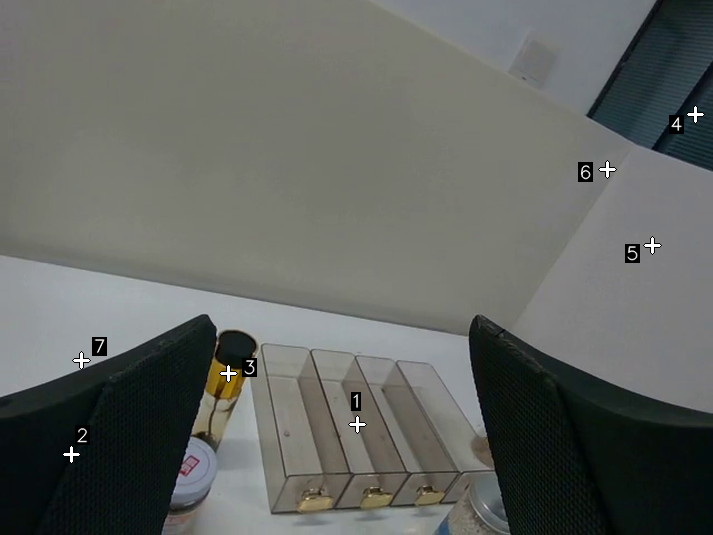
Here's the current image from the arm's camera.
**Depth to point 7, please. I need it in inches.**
21.8 inches

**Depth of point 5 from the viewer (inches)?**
34.9 inches

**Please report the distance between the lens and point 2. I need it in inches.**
3.0 inches

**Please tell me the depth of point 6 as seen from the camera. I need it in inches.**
38.2 inches

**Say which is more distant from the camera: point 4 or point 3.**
point 4

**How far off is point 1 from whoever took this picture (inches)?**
26.0 inches

